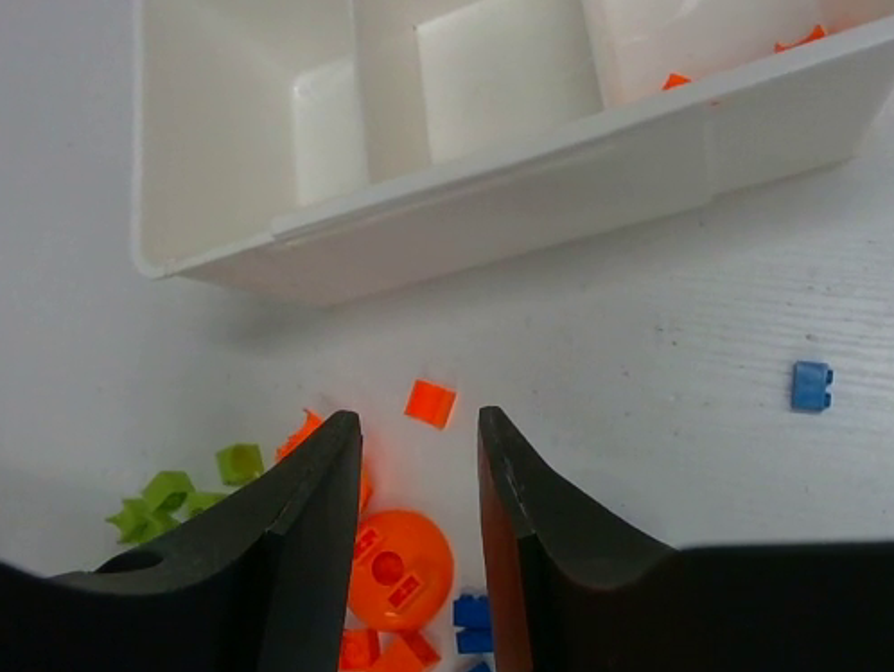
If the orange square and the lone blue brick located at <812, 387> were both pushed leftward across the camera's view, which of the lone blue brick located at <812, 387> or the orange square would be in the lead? the orange square
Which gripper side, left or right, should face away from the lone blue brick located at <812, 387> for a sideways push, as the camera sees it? left
